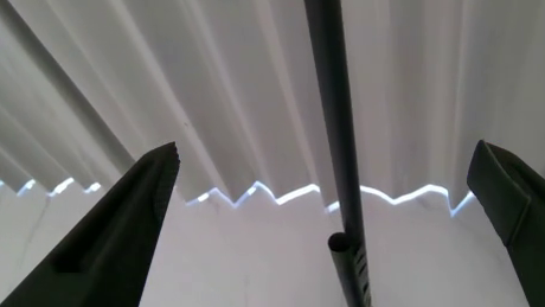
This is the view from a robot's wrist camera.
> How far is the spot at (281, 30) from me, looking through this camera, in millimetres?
The camera is 925 mm from the spot at (281, 30).
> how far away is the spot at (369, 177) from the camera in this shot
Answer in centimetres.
About 126.1 cm.
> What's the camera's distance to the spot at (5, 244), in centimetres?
I'd estimate 159.0 cm.
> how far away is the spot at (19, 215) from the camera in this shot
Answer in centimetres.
It's 168.3 cm away.
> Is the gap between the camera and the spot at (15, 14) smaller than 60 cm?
no
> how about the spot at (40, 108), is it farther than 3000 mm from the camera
no
